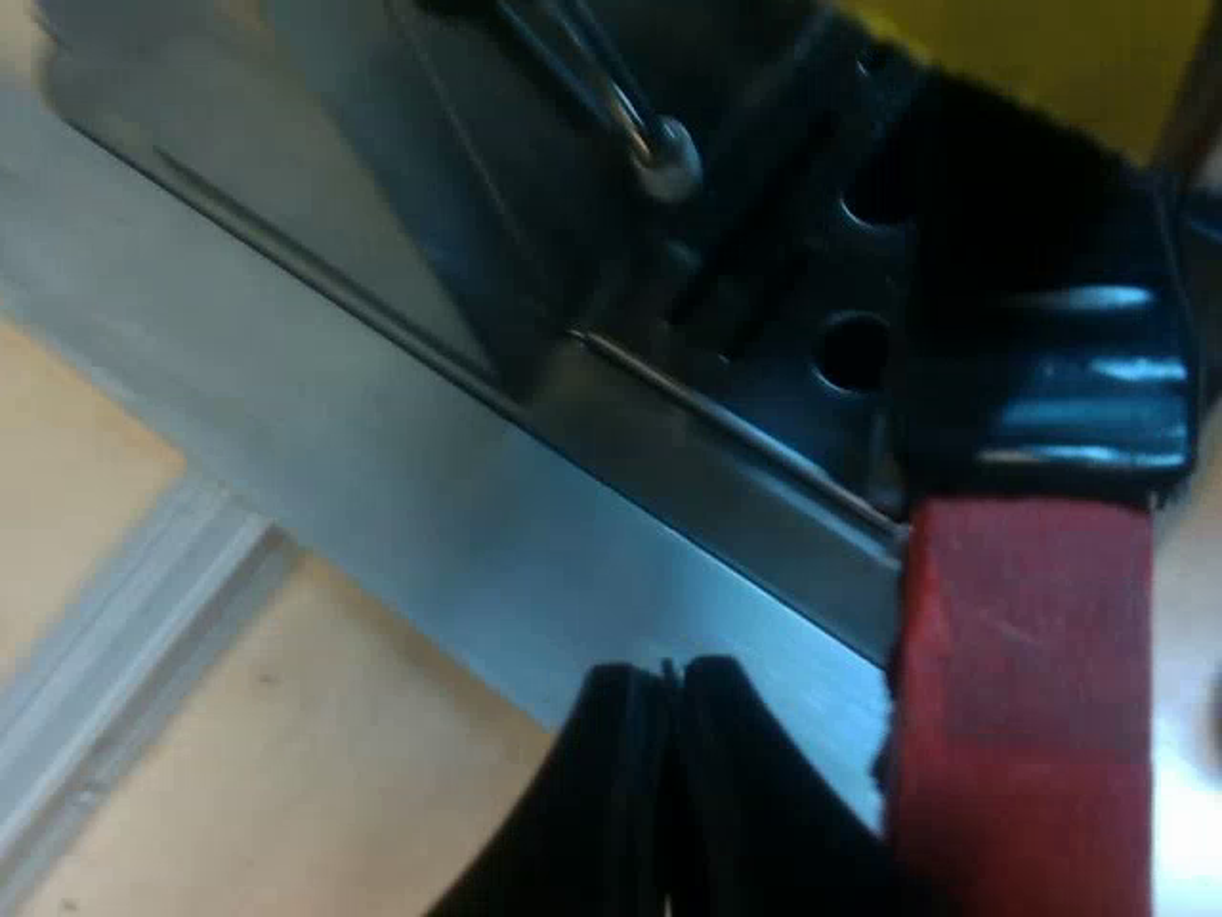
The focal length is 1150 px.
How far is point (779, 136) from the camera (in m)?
0.269
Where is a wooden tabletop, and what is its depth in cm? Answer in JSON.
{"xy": [327, 767], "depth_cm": 29.7}
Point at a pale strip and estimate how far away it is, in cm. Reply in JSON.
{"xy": [115, 648], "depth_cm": 28.6}
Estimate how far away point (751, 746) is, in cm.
9.4
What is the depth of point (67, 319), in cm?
29.5
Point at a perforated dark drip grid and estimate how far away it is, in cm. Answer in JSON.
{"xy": [850, 354], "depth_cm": 25.0}
